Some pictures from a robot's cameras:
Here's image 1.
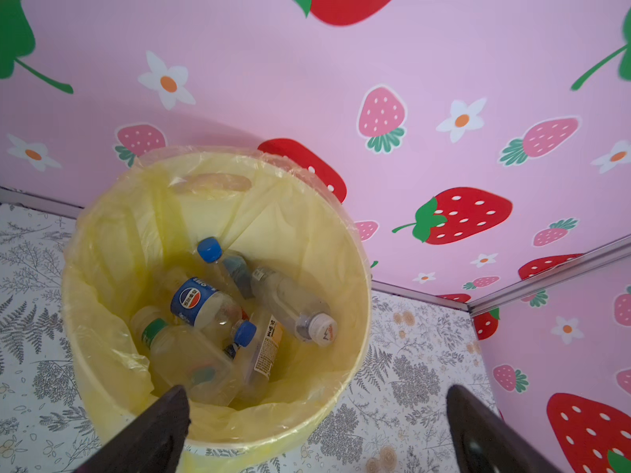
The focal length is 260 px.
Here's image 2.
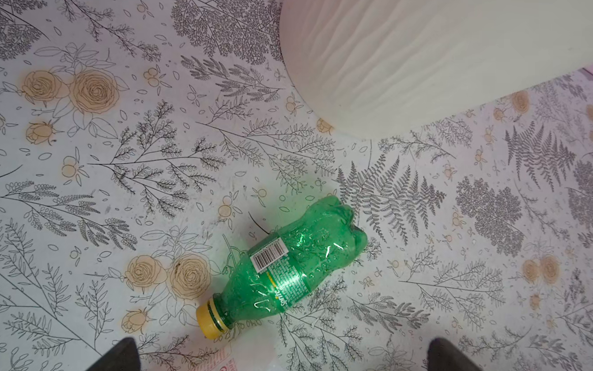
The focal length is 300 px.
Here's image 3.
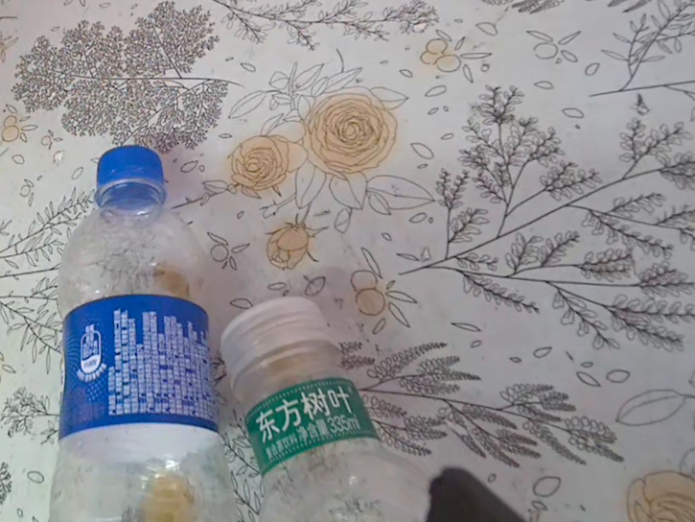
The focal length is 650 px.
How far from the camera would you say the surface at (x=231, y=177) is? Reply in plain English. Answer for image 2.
Roughly 30.2 centimetres.

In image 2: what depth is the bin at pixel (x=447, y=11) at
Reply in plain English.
It's about 16.7 centimetres away.

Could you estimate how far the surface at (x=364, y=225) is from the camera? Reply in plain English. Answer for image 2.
It's 34.9 centimetres away.

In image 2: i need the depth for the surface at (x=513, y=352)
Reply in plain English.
The surface at (x=513, y=352) sits about 40.0 centimetres away.

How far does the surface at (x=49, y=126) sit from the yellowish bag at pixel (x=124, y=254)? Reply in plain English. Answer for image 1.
26.0 centimetres or so.

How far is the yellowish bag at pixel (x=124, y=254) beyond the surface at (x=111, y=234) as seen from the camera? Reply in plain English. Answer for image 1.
4.0 centimetres, approximately.

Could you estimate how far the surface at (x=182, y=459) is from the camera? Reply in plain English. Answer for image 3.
It's 22.0 centimetres away.

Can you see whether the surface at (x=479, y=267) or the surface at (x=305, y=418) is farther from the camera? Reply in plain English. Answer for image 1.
I'd go with the surface at (x=479, y=267).

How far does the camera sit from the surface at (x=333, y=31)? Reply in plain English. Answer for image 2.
Maybe 24.0 centimetres.

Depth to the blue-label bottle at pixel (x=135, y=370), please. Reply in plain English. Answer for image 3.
I'd estimate 21.8 centimetres.

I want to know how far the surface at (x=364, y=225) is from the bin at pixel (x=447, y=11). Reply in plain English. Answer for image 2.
My estimate is 22.5 centimetres.

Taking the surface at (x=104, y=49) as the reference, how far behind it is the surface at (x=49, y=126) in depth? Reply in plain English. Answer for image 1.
The gap is 7.0 centimetres.

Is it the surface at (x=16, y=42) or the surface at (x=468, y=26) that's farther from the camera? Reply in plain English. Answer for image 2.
The farther one is the surface at (x=16, y=42).

